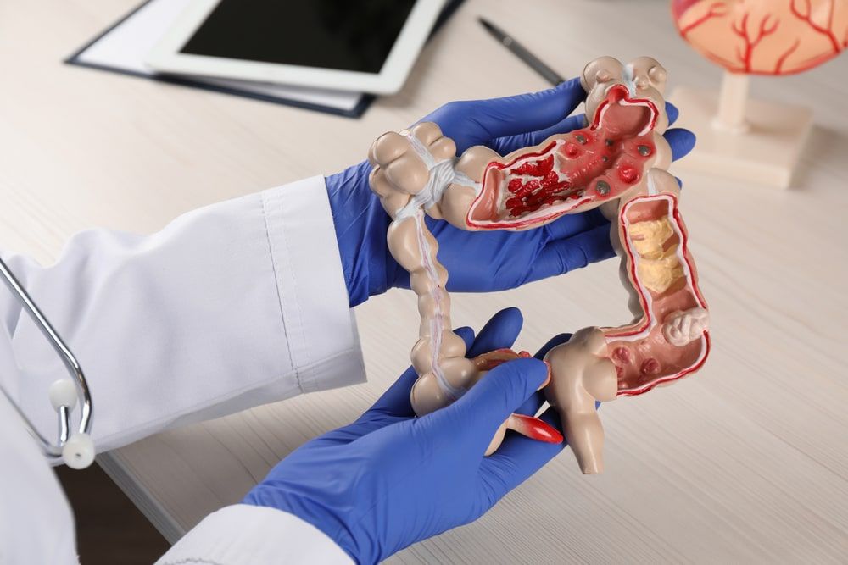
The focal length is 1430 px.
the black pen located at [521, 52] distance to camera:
1.001 m
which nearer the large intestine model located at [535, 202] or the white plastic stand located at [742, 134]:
The large intestine model
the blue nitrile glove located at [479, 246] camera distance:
0.777 m
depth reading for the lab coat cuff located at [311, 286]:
0.755 m
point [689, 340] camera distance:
0.700 m
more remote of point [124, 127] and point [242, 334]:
Point [124, 127]
